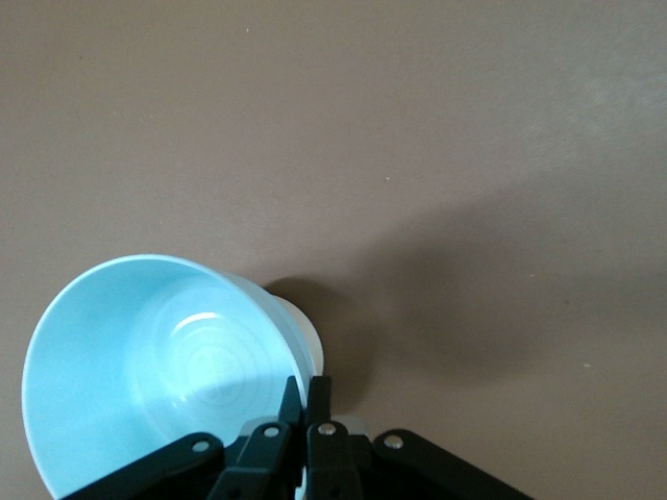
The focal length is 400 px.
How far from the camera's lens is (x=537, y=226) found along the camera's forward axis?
0.252m

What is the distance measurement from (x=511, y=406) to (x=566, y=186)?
14.9cm

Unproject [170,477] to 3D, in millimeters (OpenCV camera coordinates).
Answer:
(-40, 55, 97)

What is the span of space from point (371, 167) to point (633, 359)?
204 mm

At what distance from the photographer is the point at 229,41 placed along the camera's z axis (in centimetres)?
30.0

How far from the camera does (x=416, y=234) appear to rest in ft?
0.907

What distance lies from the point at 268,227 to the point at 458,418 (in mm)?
196

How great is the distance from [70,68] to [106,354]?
28.4 centimetres

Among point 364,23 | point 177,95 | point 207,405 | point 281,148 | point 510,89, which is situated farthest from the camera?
point 177,95

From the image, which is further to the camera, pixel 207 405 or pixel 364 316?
pixel 364 316

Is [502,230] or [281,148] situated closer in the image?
[502,230]

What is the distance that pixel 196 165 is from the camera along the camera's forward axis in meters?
0.321

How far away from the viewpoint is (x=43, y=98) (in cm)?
36.1

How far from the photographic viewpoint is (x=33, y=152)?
0.373 meters

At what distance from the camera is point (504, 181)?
0.254 m

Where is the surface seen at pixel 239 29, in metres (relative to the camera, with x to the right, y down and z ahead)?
(-0.072, -0.165, 0.296)

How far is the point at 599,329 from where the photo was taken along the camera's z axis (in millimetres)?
248

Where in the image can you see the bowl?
(157, 365)
